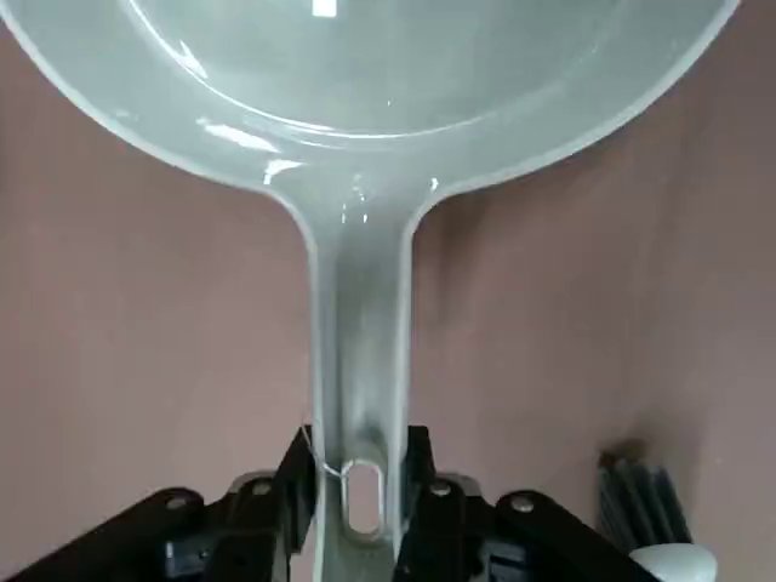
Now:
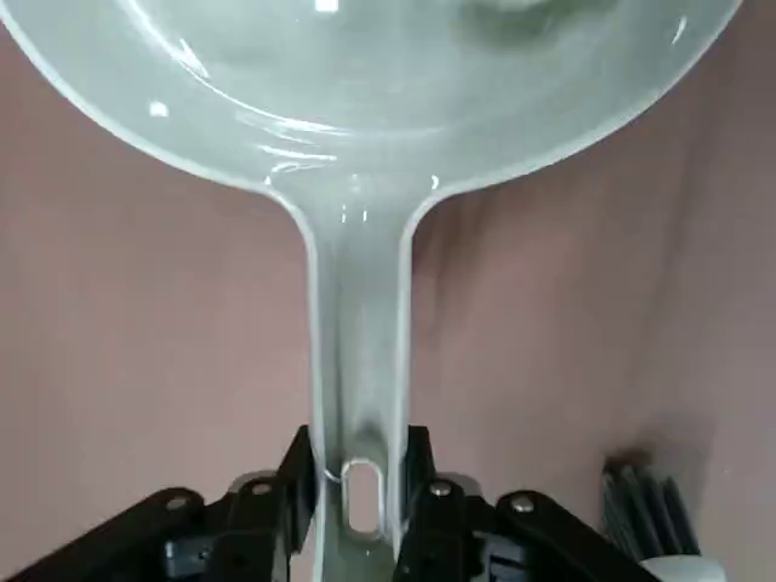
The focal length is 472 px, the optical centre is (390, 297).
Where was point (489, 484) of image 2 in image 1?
[488, 483]
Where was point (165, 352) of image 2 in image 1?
[171, 351]
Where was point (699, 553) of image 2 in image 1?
[691, 541]
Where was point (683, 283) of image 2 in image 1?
[671, 279]
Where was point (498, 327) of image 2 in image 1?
[494, 324]
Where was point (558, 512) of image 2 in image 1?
on the gripper
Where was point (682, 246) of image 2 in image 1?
[669, 244]
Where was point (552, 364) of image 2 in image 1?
[546, 359]
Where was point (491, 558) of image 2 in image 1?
on the gripper
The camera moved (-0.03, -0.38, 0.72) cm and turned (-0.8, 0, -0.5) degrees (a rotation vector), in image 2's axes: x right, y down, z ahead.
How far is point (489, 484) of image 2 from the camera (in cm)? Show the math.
Same point in image 1: (488, 483)
Lens distortion: small
With the camera's turn undone = (488, 483) rotated by (0.8, 0, 0.5) degrees = (486, 476)
Disparity in y = 476 - 484 = -8 px, too small to triangulate
Depth ≈ 25.7 cm
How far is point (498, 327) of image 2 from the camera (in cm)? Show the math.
Same point in image 1: (494, 324)
Lens distortion: small
With the camera's turn undone = (494, 324) rotated by (0.8, 0, 0.5) degrees = (494, 318)
Disparity in y = 318 - 327 = -9 px, too small to triangulate
Depth ≈ 21.8 cm
